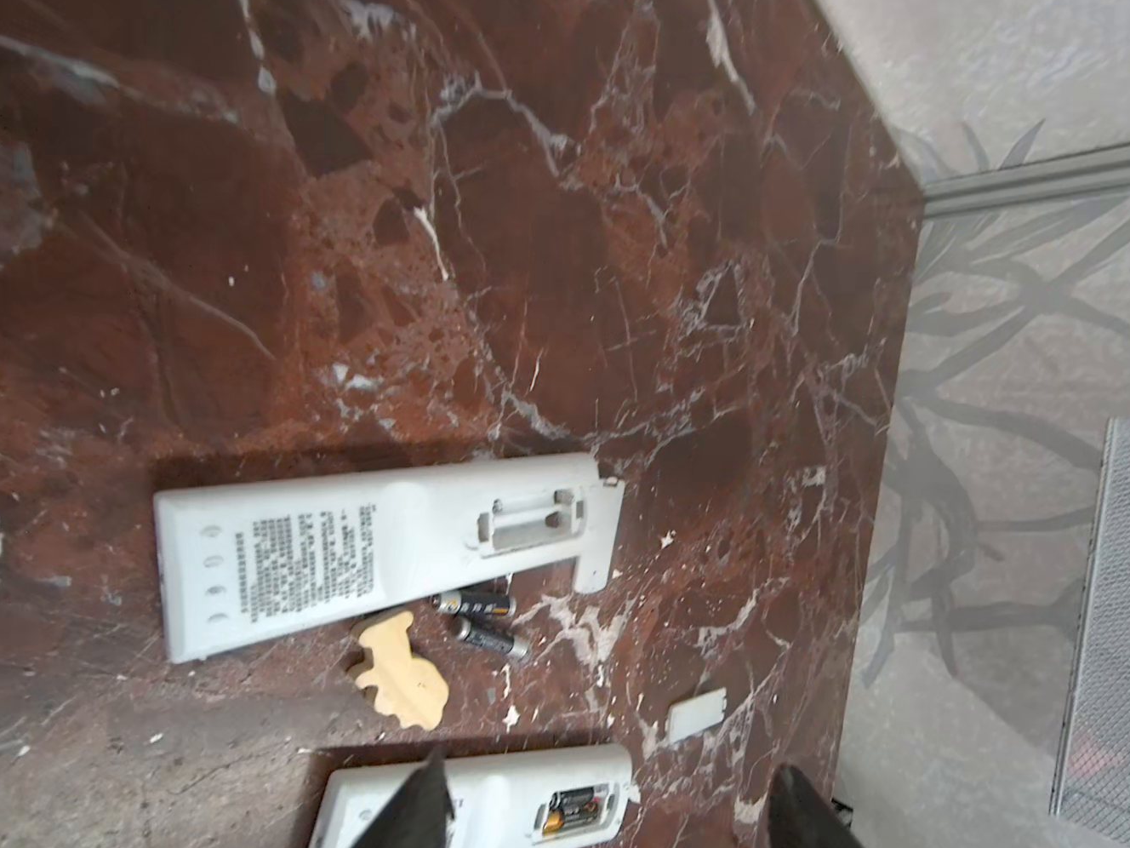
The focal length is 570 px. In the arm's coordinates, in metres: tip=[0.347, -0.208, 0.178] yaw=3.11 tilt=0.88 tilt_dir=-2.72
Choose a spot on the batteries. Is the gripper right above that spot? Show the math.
Batteries: pixel (574, 810)
Where the gripper would land: (276, 600)
Offset right in the picture ≈ 0.139 m
Offset up in the picture ≈ -0.146 m
Picture right, in the arm's axes = (cos(yaw), sin(yaw)) = (cos(3.11), sin(3.11)) = (-1.000, 0.032)
Picture up, in the arm's axes = (-sin(yaw), cos(yaw)) = (-0.032, -1.000)
Move = offset right × picture right + offset up × picture up = 0.139 × (-1.000, 0.032) + (-0.146) × (-0.032, -1.000) = (-0.134, 0.150) m
New position = tip + move = (0.347, -0.208) + (-0.134, 0.150) = (0.213, -0.058) m
Distance to move = √((-0.134)² + 0.150²) = 0.201 m
Lined up (within 0.02 m)? 0.201 ≥ 0.02, so no
